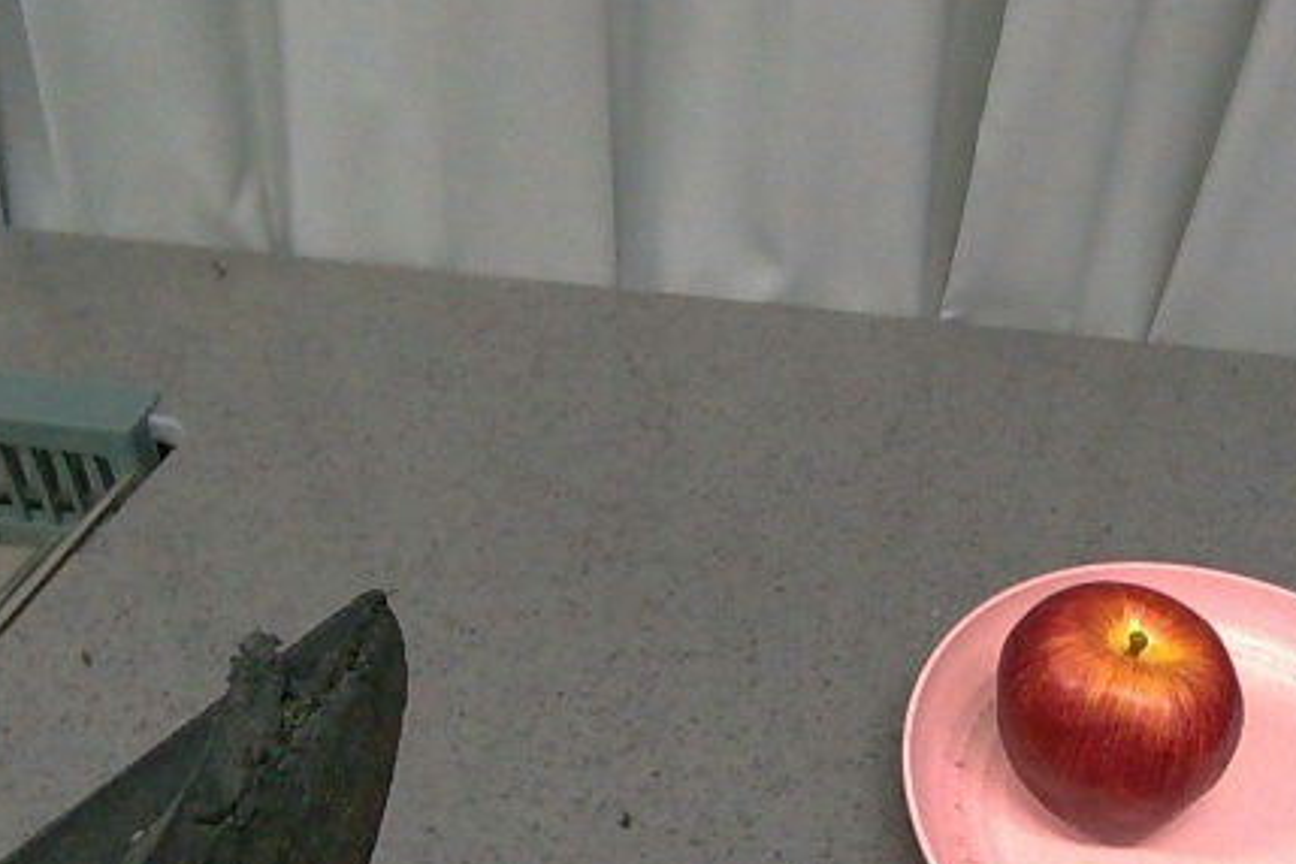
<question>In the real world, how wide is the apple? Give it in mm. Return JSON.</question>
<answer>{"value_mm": 80}</answer>
